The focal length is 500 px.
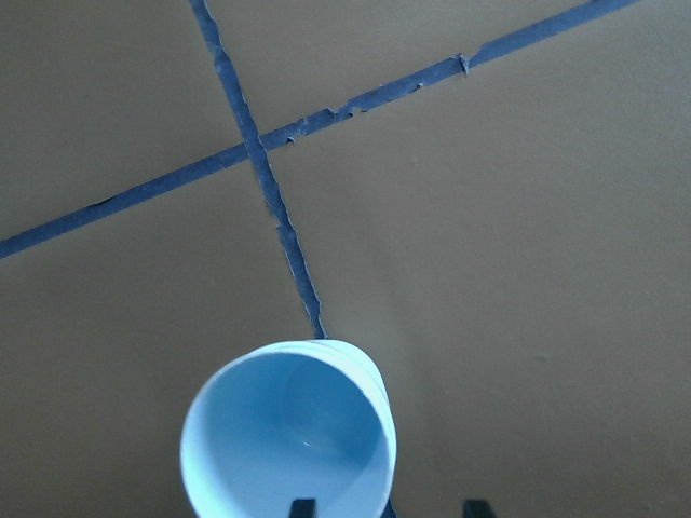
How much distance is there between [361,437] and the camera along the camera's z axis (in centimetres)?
26.4

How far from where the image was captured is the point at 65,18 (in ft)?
0.972

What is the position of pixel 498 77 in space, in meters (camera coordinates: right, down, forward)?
(0.083, -0.099, 0.273)

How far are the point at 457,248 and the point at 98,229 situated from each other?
206 mm

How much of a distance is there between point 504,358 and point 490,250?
59 millimetres

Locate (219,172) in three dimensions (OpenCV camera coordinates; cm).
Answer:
(-7.3, -4.9, 28.6)

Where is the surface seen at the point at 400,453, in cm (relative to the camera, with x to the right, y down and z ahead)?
(2.9, 10.7, 27.3)

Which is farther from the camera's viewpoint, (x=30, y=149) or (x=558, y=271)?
(x=30, y=149)

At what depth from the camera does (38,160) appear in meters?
0.295

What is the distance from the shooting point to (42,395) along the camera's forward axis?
29.2 cm

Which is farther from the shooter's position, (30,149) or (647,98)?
(30,149)

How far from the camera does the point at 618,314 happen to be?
0.866 ft

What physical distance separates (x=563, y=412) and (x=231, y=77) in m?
0.260

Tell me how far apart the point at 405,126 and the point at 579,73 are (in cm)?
9.7

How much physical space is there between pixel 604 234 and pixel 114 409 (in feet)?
0.949

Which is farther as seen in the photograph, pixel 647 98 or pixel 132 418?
pixel 132 418

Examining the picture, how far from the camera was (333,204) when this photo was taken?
279 millimetres

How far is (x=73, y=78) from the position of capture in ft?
0.967

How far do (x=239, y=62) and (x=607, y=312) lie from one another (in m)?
0.246

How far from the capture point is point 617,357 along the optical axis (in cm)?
26.3

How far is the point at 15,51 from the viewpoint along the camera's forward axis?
0.299 metres
